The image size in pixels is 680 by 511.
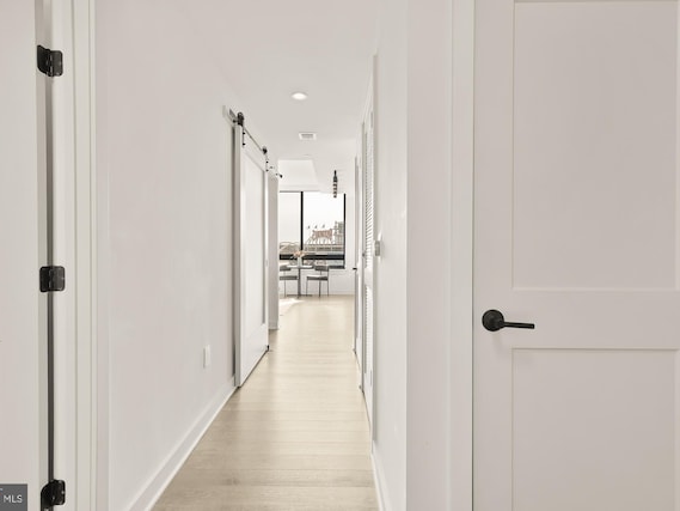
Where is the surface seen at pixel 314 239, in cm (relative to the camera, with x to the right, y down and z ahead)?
(-65, -40, 1084)

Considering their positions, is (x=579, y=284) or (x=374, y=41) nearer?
(x=579, y=284)

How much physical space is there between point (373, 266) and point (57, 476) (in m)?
1.78

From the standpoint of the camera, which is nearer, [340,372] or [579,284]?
[579,284]

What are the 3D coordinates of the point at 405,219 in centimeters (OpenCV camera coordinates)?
(21, -12, 137)

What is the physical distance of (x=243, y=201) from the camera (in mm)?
3541

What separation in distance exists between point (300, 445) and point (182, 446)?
66 centimetres

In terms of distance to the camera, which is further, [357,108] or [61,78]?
[357,108]

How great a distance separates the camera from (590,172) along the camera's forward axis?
1343 millimetres

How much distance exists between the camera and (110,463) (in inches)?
62.0

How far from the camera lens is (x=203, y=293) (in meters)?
2.70

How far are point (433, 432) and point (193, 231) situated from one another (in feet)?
5.91

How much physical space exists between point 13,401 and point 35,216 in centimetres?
62

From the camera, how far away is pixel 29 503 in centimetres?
137

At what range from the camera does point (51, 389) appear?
4.69 feet

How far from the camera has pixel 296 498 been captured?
1950mm

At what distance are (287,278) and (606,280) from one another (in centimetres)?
941

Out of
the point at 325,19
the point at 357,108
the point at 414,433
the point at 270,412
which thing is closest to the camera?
the point at 414,433

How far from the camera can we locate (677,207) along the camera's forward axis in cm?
135

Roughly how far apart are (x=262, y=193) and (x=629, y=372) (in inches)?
158

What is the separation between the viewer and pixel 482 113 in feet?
4.39

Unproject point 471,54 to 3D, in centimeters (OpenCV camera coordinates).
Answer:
(41, -62, 131)

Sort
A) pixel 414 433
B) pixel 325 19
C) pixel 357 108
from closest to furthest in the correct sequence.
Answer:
1. pixel 414 433
2. pixel 325 19
3. pixel 357 108
